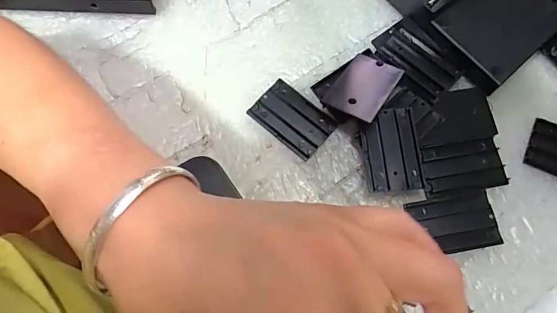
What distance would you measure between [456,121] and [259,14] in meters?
0.164

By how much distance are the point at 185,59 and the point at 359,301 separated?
235 mm

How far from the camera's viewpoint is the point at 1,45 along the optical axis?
0.204 meters

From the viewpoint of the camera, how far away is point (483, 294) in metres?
0.249

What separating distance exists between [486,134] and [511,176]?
31 mm

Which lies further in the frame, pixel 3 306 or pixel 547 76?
pixel 547 76

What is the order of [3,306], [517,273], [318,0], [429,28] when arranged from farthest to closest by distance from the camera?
1. [318,0]
2. [429,28]
3. [517,273]
4. [3,306]

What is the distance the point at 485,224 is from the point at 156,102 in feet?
0.774

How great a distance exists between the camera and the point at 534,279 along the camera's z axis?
0.820 feet

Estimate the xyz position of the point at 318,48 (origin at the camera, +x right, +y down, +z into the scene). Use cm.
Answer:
(3.0, -8.0, 30.3)

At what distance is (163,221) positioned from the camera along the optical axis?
13.9 centimetres

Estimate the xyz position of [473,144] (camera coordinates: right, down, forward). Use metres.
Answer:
(0.130, -0.008, 0.272)

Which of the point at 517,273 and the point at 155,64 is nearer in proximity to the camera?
the point at 517,273

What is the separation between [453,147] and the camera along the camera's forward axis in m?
0.270

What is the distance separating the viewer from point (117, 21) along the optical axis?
31.4 cm

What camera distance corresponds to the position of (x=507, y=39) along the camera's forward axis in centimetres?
27.3

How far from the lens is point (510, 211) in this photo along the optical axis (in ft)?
0.865

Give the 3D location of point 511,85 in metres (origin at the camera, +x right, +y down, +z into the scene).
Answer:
(0.166, -0.051, 0.289)

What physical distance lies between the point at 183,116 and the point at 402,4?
18.0cm

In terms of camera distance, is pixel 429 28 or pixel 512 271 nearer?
pixel 512 271

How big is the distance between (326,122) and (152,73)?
133 millimetres

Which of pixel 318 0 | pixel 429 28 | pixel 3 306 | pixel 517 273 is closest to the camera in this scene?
pixel 3 306

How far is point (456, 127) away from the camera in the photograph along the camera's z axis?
27.3 centimetres
